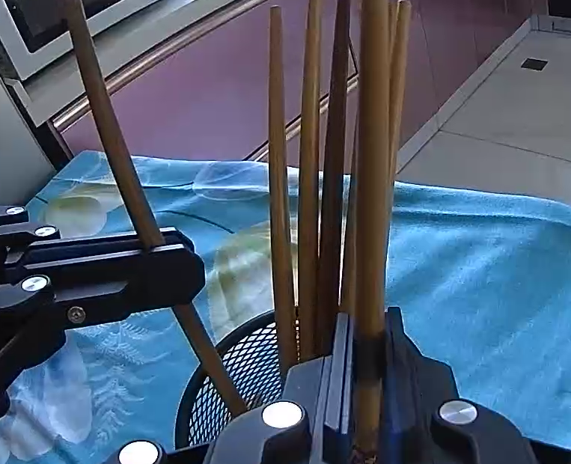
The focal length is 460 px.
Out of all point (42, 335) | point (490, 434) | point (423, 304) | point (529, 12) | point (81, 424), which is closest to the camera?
point (490, 434)

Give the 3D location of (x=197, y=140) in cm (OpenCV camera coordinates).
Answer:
(-17.9, -18.1, 90.1)

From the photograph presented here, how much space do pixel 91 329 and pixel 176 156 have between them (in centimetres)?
57.7

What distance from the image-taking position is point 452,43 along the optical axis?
1465 mm

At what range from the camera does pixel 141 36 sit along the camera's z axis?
0.75m

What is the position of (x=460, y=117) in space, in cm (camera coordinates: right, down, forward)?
(65.1, -43.4, 160.2)

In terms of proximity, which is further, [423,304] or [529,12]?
[529,12]

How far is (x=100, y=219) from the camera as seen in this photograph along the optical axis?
46.3cm

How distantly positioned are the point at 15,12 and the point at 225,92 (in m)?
0.49

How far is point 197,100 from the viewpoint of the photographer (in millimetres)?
870

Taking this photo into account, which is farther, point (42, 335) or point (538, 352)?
point (538, 352)

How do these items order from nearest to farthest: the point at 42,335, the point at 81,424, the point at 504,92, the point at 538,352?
the point at 42,335 < the point at 538,352 < the point at 81,424 < the point at 504,92

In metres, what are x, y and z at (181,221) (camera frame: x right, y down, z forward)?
(-0.093, -0.008, 0.403)

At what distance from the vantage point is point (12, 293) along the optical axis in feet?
0.34

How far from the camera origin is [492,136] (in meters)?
1.47

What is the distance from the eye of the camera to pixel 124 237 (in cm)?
13.6

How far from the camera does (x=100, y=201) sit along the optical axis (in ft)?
1.60

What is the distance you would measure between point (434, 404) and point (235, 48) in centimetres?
91.6

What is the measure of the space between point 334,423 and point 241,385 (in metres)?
0.09

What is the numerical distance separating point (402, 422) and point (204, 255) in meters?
0.30

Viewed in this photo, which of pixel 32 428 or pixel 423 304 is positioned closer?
pixel 423 304

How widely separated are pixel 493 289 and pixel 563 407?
0.273 feet

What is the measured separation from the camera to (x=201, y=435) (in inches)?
6.14
